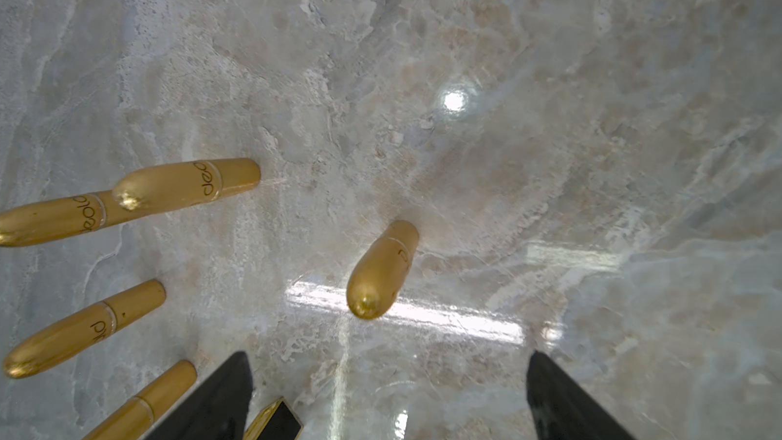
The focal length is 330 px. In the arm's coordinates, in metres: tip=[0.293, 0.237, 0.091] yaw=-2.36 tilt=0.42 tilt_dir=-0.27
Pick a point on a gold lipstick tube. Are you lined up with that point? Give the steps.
Gold lipstick tube: pixel (71, 334)
Going straight down, the gripper lands at: (429, 267)
Offset right in the picture: about -0.176 m
Offset up in the picture: about -0.031 m
Picture right, in the arm's axes = (cos(yaw), sin(yaw)) = (cos(-2.36), sin(-2.36)) = (-0.710, -0.704)
Picture up, in the arm's axes = (-sin(yaw), cos(yaw)) = (0.704, -0.710)
Move = offset right * picture right + offset up * picture up = -0.176 * (-0.710, -0.704) + (-0.031) * (0.704, -0.710) = (0.103, 0.146) m
Goal = tip + move = (0.293, 0.237) + (0.103, 0.146) = (0.396, 0.383) m
Length of the move = sqrt(0.103^2 + 0.146^2) = 0.179 m
Lined up (within 0.02 m)? 0.179 >= 0.02, so no
